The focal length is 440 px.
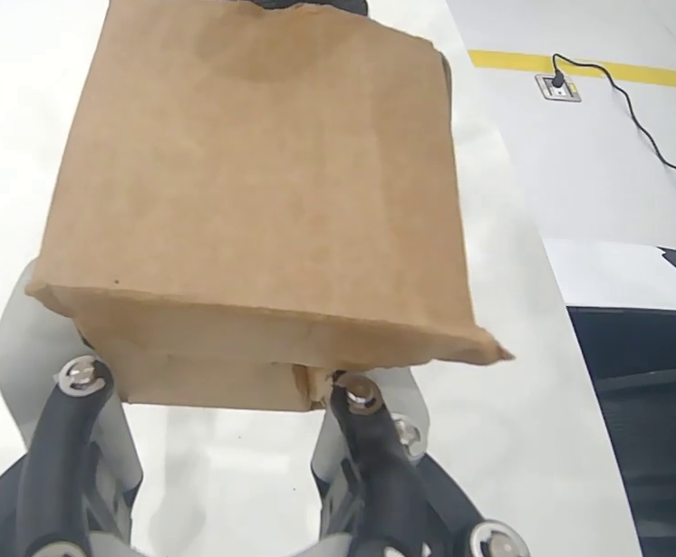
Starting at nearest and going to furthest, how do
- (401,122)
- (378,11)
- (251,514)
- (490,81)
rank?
(401,122)
(251,514)
(378,11)
(490,81)

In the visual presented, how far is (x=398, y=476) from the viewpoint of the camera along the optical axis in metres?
0.079

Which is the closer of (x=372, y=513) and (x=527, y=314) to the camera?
(x=372, y=513)

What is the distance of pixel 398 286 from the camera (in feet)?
0.251

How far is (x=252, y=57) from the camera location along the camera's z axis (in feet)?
0.296

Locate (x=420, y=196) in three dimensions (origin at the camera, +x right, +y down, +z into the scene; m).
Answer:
(0.015, -0.015, 0.087)

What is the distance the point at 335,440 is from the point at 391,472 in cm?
1.7

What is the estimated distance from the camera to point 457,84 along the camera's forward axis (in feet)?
1.573

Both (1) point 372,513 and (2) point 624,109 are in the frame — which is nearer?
(1) point 372,513

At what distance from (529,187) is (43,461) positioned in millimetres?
1426

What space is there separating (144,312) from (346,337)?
3.5 cm

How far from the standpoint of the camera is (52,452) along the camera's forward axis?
0.064 metres

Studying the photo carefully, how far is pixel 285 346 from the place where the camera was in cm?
8.2

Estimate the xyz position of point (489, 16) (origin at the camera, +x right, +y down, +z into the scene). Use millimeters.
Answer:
(565, -986, 1798)

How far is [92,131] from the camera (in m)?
0.072

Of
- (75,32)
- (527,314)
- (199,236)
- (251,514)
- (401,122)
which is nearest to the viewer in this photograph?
(199,236)

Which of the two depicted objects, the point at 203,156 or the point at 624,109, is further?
the point at 624,109

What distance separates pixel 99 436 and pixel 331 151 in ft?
0.233

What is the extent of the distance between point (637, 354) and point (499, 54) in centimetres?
132.6

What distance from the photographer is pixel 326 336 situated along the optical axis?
0.255ft

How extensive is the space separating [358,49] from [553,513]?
27.3cm

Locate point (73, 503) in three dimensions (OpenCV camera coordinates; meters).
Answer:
(-0.040, 0.036, 0.059)

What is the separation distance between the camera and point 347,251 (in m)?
0.076
